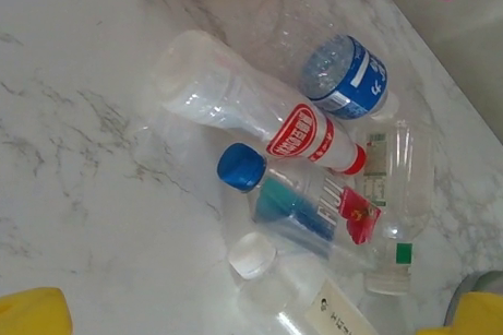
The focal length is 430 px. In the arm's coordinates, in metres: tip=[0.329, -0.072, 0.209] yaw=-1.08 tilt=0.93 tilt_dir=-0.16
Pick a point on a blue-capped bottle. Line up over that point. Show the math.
Blue-capped bottle: at (291, 208)
Going straight down, the gripper lands at: (47, 274)
Offset right in the image ≈ 0.150 m
Offset up in the image ≈ 0.047 m
Image right, in the arm's axes = (cos(yaw), sin(yaw)) = (cos(-1.08), sin(-1.08)) = (0.471, -0.882)
Image up, in the arm's axes = (-sin(yaw), cos(yaw)) = (0.882, 0.471)
Move = offset right × image right + offset up × image up = 0.150 × (0.471, -0.882) + 0.047 × (0.882, 0.471) = (0.112, -0.110) m
Target = tip + move = (0.329, -0.072) + (0.112, -0.110) = (0.441, -0.182) m
Distance to move = √(0.112² + (-0.110)²) = 0.157 m
Lined up to begin with (within 0.02 m)? 0.157 ≥ 0.02, so no
